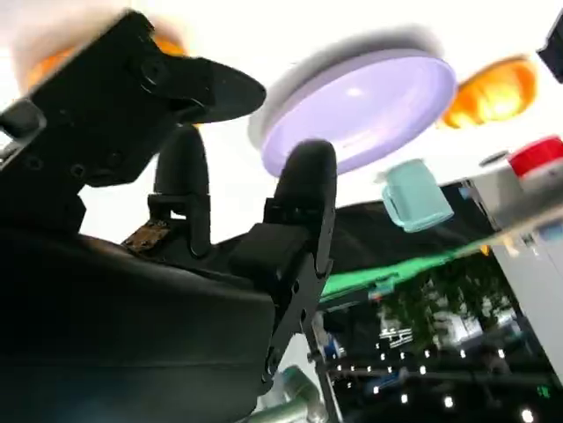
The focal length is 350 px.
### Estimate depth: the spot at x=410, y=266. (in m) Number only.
1.123

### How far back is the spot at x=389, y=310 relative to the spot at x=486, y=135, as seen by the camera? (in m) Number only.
3.518

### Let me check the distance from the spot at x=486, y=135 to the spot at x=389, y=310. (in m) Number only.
3.853

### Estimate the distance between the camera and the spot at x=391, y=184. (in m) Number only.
0.545

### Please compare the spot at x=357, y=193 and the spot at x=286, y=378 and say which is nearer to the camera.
spot at x=357, y=193

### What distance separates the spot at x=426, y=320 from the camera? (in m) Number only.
3.905

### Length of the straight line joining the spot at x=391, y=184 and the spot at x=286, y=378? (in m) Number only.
1.116

